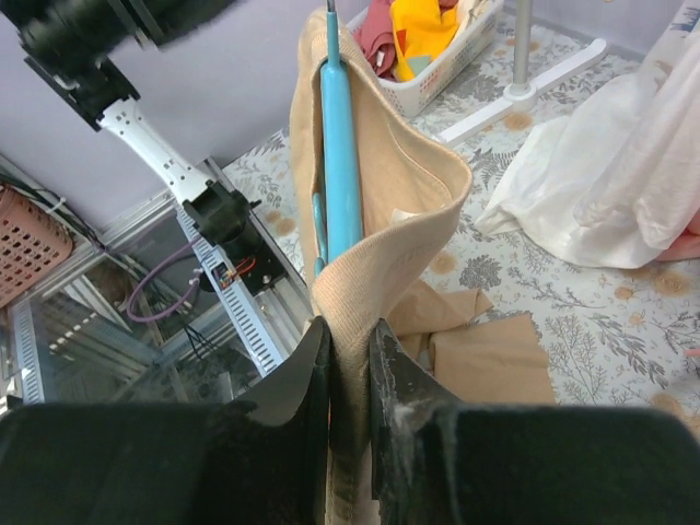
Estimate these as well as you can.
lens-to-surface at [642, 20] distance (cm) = 73.7
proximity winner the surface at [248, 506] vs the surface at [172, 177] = surface at [248, 506]
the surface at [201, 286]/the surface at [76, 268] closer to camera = surface at [201, 286]
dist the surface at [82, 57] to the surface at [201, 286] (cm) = 44.0
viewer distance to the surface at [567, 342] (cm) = 53.4
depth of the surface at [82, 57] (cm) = 38.0
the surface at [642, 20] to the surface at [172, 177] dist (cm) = 83.3
